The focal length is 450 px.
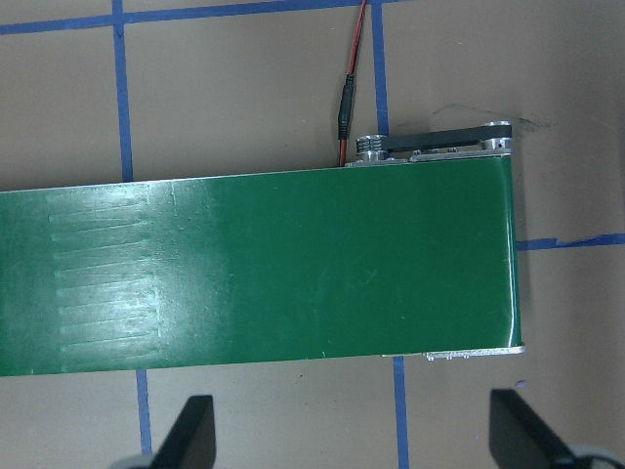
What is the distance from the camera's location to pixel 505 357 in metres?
0.42

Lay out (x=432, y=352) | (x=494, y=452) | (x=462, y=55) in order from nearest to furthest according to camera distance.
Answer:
(x=494, y=452) → (x=432, y=352) → (x=462, y=55)

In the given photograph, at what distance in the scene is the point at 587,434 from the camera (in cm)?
42.3

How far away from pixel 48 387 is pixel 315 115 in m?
0.36

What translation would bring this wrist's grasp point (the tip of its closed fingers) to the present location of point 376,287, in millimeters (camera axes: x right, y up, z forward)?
(35, 16, 196)

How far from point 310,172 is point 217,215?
8.1 cm

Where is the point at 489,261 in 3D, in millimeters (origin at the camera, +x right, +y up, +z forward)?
(135, -23, 355)

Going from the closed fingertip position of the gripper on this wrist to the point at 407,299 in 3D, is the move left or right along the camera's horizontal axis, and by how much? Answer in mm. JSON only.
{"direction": "right", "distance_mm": 60}

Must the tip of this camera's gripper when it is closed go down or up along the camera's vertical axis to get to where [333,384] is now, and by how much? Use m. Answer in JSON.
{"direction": "down", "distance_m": 0.084}

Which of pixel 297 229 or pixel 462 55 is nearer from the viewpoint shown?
pixel 297 229

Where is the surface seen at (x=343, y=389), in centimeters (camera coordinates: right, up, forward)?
(2.3, -14.8, 42.4)

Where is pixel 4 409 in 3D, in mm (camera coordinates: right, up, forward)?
(-302, -171, 430)

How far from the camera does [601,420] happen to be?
0.42 meters

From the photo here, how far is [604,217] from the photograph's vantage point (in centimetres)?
41.8

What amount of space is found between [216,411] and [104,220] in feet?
0.67

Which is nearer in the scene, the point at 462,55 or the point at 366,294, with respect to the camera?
the point at 366,294

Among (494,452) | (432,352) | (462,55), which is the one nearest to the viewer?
(494,452)

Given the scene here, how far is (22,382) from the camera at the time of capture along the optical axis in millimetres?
430

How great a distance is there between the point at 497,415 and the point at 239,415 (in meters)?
0.34

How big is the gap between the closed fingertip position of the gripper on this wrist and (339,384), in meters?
0.28

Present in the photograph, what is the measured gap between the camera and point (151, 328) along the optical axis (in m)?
0.36

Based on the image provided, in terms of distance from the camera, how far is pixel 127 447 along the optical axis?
42.9 cm

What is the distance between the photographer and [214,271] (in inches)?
14.12

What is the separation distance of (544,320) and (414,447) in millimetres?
170

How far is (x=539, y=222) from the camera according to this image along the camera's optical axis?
1.375 ft

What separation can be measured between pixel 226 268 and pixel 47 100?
0.810 ft
